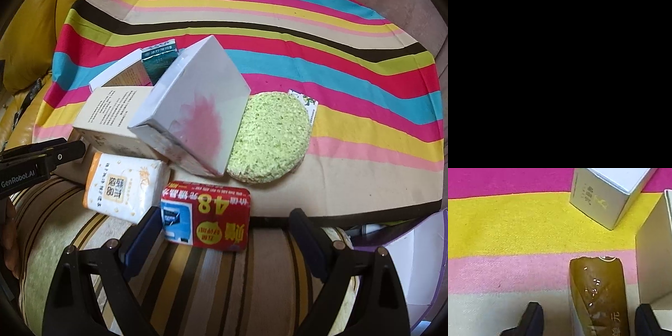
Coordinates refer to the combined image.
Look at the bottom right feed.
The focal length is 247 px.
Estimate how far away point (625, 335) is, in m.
0.108
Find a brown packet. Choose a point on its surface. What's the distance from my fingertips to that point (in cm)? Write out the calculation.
Where the fingertips would meet: pixel (587, 308), depth ~ 13.1 cm
Brown packet: pixel (598, 304), depth ~ 11.3 cm
Ahead = object depth - fingertip depth = 11.3 - 13.1 = -1.8 cm
Right of the fingertips ~ 0.5 cm
Down from the fingertips ~ -0.7 cm
Total distance = sqrt(ahead**2 + right**2 + down**2) = sqrt((-1.8)**2 + 0.5**2 + (-0.7)**2) = 2.0 cm
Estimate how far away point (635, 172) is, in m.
0.129
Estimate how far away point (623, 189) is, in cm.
12.3
